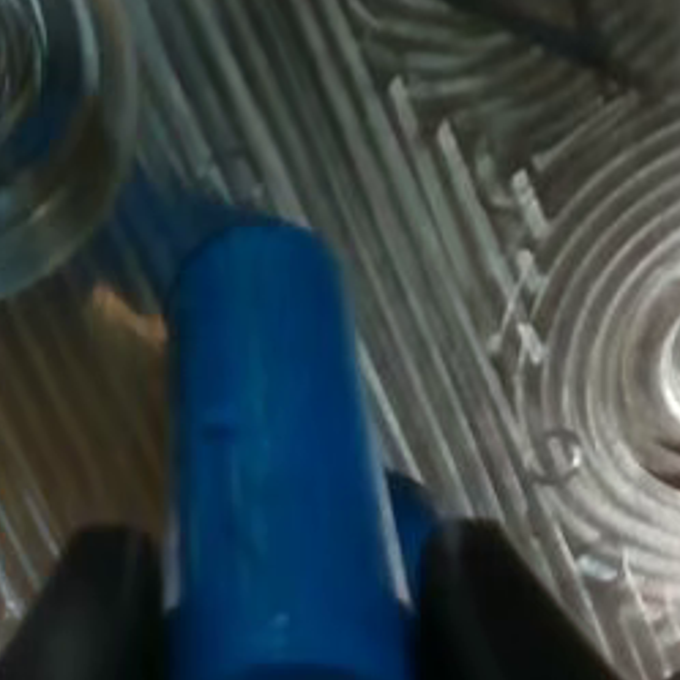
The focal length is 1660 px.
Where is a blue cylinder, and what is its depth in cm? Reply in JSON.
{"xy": [293, 610], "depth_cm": 9.8}
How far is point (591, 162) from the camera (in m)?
0.168
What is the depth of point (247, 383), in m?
0.126
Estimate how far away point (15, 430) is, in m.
0.162
